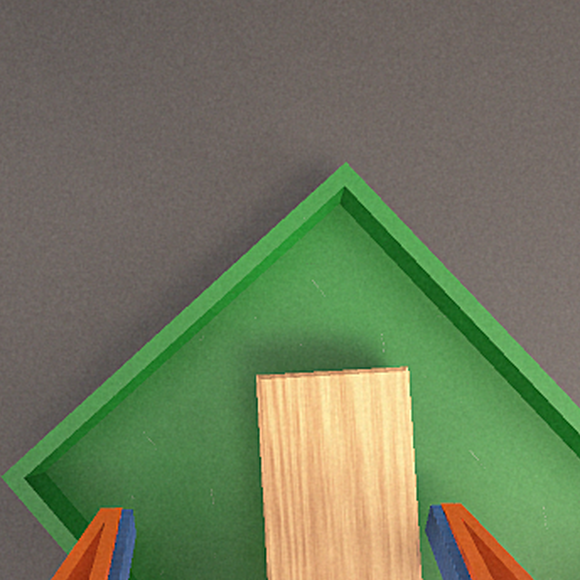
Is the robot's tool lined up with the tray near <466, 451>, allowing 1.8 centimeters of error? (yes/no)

no

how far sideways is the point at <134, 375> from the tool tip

left: 0.03 meters

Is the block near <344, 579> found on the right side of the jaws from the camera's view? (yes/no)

yes

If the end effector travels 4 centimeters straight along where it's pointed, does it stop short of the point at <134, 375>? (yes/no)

no

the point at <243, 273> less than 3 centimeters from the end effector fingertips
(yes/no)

no

